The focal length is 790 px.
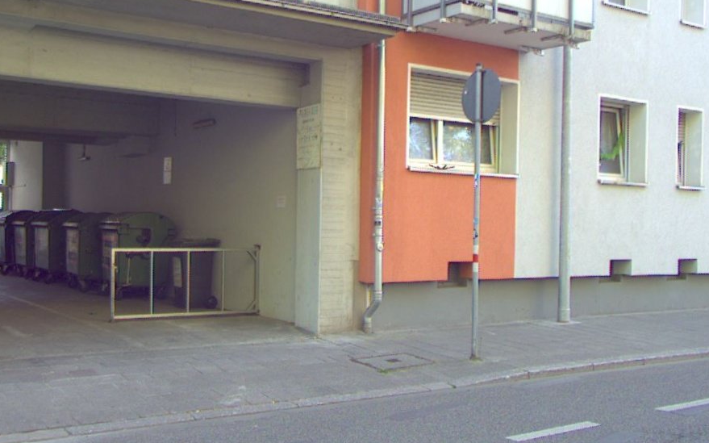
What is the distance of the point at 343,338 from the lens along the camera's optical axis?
970 centimetres

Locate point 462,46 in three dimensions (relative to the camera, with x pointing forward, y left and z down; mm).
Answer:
(11475, -1472, -2357)

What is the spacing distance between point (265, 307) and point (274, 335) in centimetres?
170

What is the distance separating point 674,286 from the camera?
49.8 ft

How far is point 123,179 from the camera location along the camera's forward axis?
1533cm

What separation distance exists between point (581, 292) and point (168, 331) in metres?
7.24

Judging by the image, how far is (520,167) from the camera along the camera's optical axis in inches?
482

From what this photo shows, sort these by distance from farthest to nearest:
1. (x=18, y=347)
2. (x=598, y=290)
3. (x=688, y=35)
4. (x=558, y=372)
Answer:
(x=688, y=35), (x=598, y=290), (x=558, y=372), (x=18, y=347)

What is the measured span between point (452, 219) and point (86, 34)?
5.50 m

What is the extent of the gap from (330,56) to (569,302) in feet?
19.2

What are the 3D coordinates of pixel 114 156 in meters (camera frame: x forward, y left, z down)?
(15.64, 4.87, -1.27)

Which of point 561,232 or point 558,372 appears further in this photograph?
point 561,232

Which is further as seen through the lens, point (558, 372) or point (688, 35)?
point (688, 35)

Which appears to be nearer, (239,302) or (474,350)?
(474,350)

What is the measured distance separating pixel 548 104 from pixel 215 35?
18.8ft

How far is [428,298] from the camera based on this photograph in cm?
1140

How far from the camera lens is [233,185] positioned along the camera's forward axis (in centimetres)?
1194

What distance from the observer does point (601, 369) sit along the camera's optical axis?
9044mm

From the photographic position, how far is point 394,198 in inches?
421

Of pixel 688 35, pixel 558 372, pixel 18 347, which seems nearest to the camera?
pixel 18 347

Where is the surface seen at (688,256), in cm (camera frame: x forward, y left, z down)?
(1513, -580, 58)

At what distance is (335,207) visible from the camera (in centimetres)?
1028

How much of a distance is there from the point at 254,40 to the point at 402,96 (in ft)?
7.40
